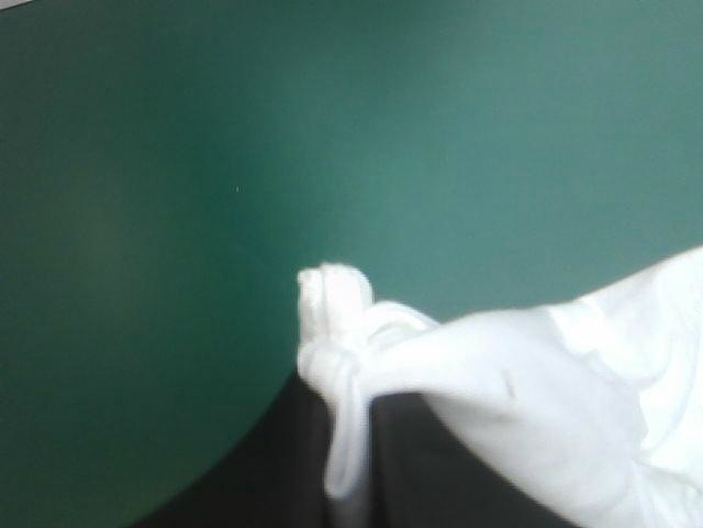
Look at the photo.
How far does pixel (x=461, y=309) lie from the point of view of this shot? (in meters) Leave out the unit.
0.25
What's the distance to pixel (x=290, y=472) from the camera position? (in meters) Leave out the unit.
0.07
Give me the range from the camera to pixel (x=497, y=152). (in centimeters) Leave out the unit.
28
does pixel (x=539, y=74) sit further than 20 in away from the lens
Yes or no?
no
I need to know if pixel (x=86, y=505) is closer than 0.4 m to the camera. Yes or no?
yes
